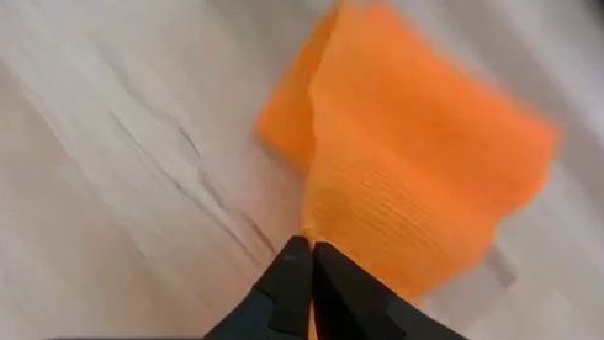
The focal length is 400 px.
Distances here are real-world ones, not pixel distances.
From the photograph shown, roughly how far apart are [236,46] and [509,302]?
17.7 cm

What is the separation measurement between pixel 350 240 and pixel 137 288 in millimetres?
89

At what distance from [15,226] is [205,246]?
76mm

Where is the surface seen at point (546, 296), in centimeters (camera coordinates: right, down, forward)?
(11.8, 6.1, 19.8)

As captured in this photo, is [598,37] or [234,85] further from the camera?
[598,37]

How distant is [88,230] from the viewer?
157 millimetres

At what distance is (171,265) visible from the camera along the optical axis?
16.2 cm

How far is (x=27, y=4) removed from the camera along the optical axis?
168 millimetres

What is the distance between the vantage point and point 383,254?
163 mm

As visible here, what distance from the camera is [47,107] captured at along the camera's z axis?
6.37 inches

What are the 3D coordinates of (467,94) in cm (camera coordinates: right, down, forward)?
(7.2, -3.3, 18.2)

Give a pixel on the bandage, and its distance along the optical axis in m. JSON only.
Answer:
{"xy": [408, 197], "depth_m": 0.165}

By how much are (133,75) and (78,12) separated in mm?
37

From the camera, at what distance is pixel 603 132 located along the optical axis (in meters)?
0.224

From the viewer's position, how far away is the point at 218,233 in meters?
0.169

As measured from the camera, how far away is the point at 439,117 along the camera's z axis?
176 millimetres

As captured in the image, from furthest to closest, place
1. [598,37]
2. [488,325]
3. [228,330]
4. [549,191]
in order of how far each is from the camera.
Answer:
1. [598,37]
2. [549,191]
3. [488,325]
4. [228,330]
